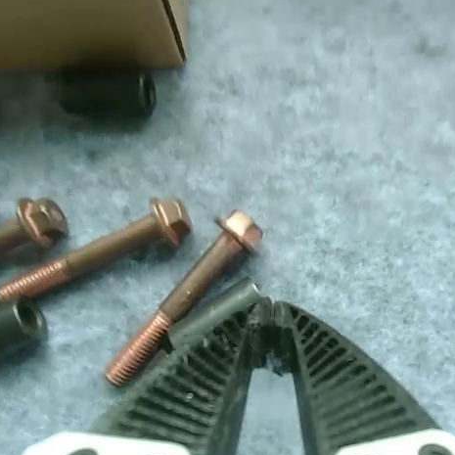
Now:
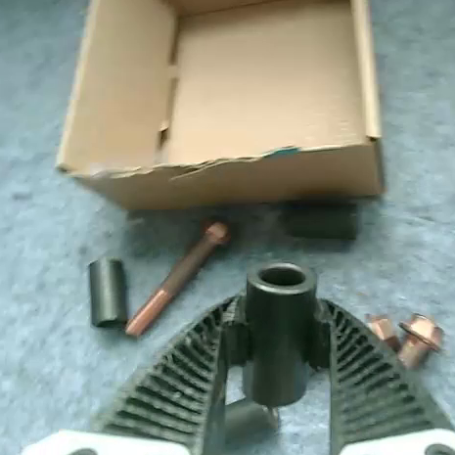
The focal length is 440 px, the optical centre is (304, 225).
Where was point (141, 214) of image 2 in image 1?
out of view
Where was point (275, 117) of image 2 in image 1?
out of view
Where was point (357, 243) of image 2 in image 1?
[151, 121]
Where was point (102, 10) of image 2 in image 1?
out of view
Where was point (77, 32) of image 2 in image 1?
out of view
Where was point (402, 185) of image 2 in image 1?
[208, 55]
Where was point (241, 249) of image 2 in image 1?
[3, 130]
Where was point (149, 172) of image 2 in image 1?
out of view
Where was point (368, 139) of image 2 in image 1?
out of view
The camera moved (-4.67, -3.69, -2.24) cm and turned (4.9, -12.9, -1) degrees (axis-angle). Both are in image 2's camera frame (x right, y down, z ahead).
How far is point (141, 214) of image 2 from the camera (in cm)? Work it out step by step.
In image 1: out of view, so can't triangulate
Depth by eye ≈ 25.5 cm
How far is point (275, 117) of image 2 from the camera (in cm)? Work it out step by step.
In image 1: out of view, so can't triangulate
Depth by eye ≈ 25.7 cm
